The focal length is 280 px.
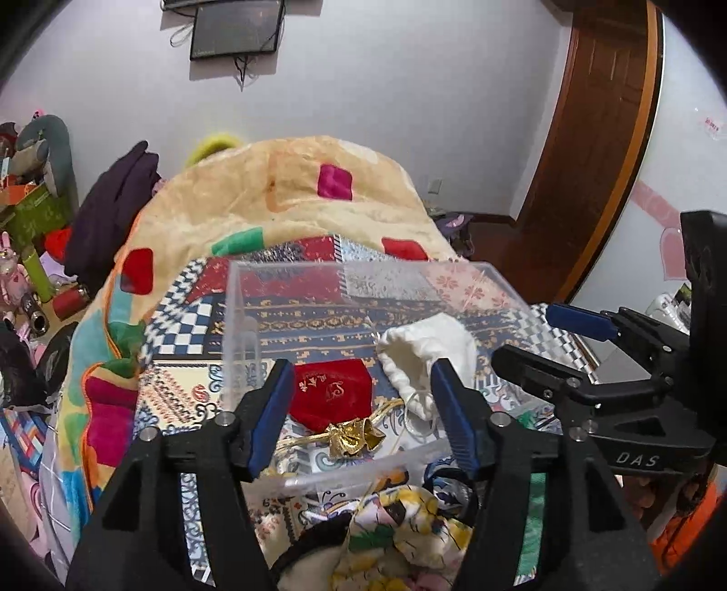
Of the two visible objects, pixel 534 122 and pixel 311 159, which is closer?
pixel 311 159

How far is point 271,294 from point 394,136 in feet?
4.789

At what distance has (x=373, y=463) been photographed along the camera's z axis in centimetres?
11.0

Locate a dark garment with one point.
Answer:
(113,205)

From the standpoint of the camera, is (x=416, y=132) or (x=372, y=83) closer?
(x=372, y=83)

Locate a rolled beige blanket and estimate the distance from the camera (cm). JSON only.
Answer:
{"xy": [281, 200], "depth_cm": 54.7}

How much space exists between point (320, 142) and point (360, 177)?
138 millimetres

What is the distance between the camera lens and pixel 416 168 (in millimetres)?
1554

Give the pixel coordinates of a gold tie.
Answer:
(356,437)

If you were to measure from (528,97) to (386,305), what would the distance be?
208.5 centimetres

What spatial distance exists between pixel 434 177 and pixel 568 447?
71.16 inches

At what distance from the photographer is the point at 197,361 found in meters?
0.205

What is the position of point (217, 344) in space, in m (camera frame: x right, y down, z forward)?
(-0.132, 0.046, 0.224)

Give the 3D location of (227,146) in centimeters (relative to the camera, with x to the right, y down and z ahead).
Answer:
(-64.9, -70.2, 108.5)

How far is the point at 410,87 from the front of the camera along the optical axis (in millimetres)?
1176

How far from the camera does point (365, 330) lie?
0.271 meters

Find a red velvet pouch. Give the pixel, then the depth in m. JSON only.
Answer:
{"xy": [334, 393], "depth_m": 0.185}

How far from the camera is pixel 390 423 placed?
7.80 inches

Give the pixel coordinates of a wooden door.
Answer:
(590, 137)

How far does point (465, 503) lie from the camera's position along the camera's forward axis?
15.2cm

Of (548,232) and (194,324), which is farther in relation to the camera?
(548,232)

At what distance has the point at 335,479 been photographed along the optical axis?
102 mm

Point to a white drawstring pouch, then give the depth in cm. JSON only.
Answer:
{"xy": [422, 350], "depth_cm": 20.3}
